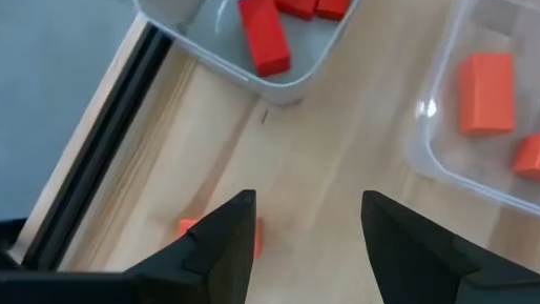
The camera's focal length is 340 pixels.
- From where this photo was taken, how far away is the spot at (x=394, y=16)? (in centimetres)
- 29.7 cm
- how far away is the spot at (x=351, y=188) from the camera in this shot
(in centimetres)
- 28.3 cm
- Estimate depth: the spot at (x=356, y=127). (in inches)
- 11.3 in
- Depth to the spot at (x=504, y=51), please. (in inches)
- 11.2 in
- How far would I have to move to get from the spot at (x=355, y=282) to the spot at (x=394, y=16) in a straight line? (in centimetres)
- 23.2 cm
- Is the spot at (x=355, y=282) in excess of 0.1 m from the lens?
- Yes
